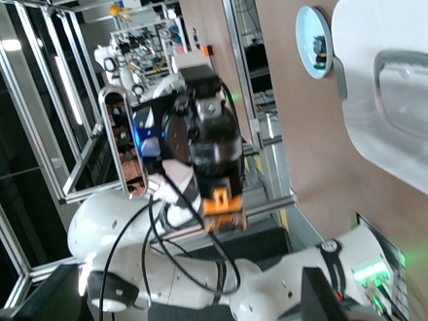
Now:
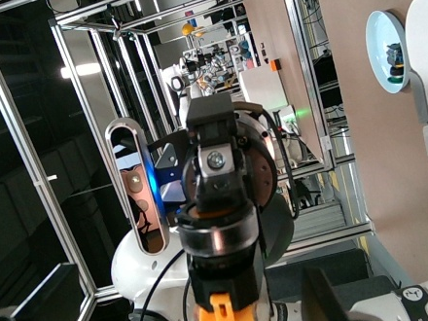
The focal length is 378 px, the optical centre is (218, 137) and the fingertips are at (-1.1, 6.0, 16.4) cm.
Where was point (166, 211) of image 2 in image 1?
[145, 163]
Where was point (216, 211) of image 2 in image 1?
[215, 137]
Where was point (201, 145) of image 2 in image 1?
[198, 98]
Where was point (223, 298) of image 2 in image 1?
[222, 190]
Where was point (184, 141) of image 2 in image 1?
[165, 103]
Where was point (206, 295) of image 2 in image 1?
[211, 191]
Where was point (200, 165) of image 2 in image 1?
[199, 110]
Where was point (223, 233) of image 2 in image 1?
[220, 149]
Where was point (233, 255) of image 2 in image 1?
[227, 165]
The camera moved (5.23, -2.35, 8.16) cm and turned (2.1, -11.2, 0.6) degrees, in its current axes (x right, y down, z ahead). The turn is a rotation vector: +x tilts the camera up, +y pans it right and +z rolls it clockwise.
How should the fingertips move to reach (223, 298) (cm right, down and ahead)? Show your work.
In image 1: (222, 190)
Lens distortion: small
With the camera's turn undone = (222, 190) rotated by (-2.1, 11.2, -0.6) degrees = (298, 205)
Disparity in y = 205 - 298 = -93 px
Pixels from centre = 205 - 137 = 68 px
Depth = (focal length * move down - pixels from centre * move ahead) / disparity = (378 * (-2.35) - 68 * 8.16) / (-93) = (-888.3 - 554.88) / (-93) = -1443.18 / (-93) = 15.5 cm
Right of the camera = (x - centre x) * depth / focal length = (223 - 218) * 15.5 / 378 = 0.2 cm
Down from the camera = (y - centre y) * depth / focal length = (298 - 137) * 15.5 / 378 = 6.6 cm
From the fingertips = (right, down, depth) - fingertips = (0.2, 6.6, 15.5) - (-1.1, 6.0, 16.4) = (1.3, 0.6, -0.9) cm
Between the fingers? yes
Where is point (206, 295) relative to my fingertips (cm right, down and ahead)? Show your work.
In image 1: (211, 191)
Lens distortion: small
With the camera's turn undone = (211, 191) rotated by (-2.1, 11.2, -0.6) degrees = (286, 206)
Disparity in y = 206 - 295 = -89 px
Pixels from centre = 206 - 137 = 69 px
Depth = (focal length * move down - pixels from centre * move ahead) / disparity = (378 * (-2.35) - 69 * 8.16) / (-89) = (-888.3 - 563.04) / (-89) = -1451.34 / (-89) = 16.3 cm
Right of the camera = (x - centre x) * depth / focal length = (206 - 218) * 16.3 / 378 = -0.5 cm
Down from the camera = (y - centre y) * depth / focal length = (295 - 137) * 16.3 / 378 = 6.8 cm
From the fingertips = (right, down, depth) - fingertips = (-0.5, 6.8, 16.3) - (-1.1, 6.0, 16.4) = (0.6, 0.8, -0.1) cm
Between the fingers? yes
